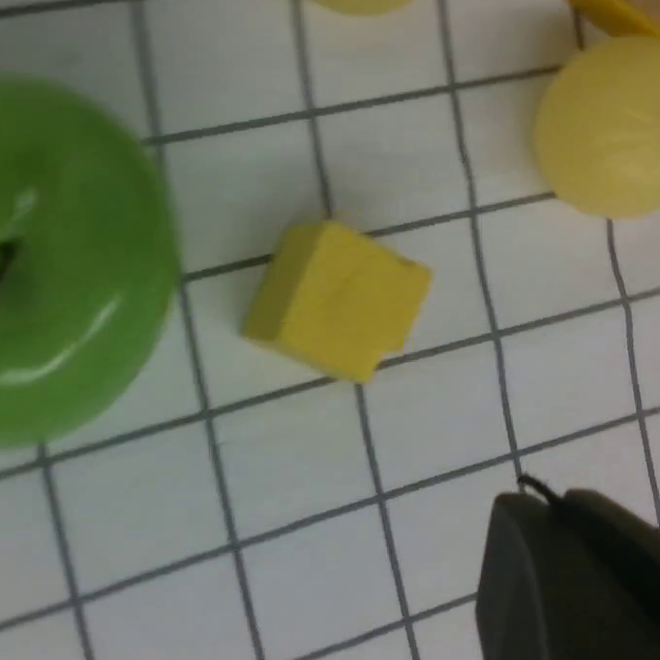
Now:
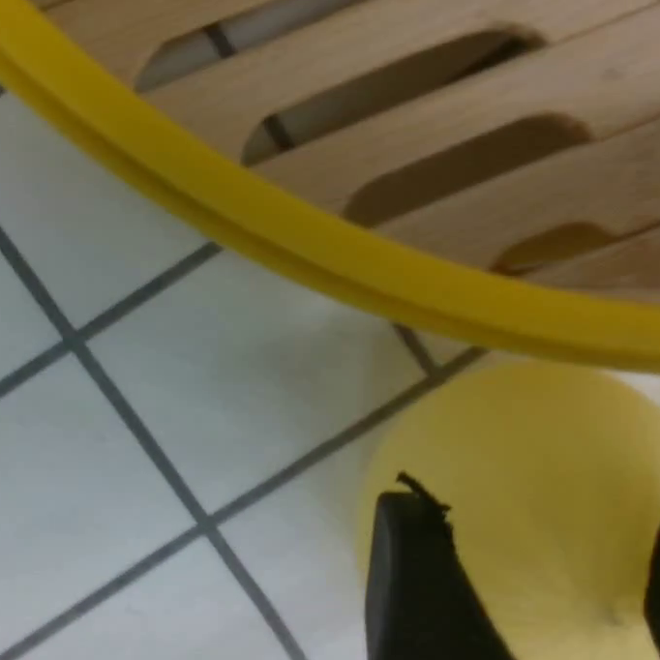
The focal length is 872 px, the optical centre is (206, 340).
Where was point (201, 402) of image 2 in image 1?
[453, 20]
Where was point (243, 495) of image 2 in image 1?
[456, 81]
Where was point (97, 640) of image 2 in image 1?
[356, 131]
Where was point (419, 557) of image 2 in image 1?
on the gripper
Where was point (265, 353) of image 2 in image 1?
[491, 9]
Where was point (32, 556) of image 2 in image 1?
[339, 68]
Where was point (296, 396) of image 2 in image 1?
[499, 39]
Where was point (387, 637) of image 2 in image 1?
on the gripper
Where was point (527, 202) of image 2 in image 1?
out of view
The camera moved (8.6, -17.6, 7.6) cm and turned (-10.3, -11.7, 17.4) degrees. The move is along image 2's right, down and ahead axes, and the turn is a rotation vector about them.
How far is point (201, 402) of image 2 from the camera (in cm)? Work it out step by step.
Match in image 1: (453, 20)
Lens distortion: small
Without the rotation = (453, 20) rotated by (10.3, 11.7, -17.4) degrees = (537, -307)
Parallax in y = -307 - 402 = -709 px
Pixels from centre = -307 - 340 = -647 px
Depth = (focal length * move down - pixels from centre * move ahead) / parallax = (872 * (-17.6) - (-647) * 7.6) / (-709) = (-15347.2 - (-4917.2)) / (-709) = -10430 / (-709) = 14.7 cm
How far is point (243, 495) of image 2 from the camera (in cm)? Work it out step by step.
Match in image 1: (456, 81)
Lens distortion: small
Without the rotation = (456, 81) rotated by (10.3, 11.7, -17.4) degrees = (559, -234)
Parallax in y = -234 - 495 = -729 px
Pixels from centre = -234 - 340 = -574 px
Depth = (focal length * move down - pixels from centre * move ahead) / parallax = (872 * (-17.6) - (-574) * 7.6) / (-729) = (-15347.2 - (-4362.4)) / (-729) = -10984.8 / (-729) = 15.1 cm
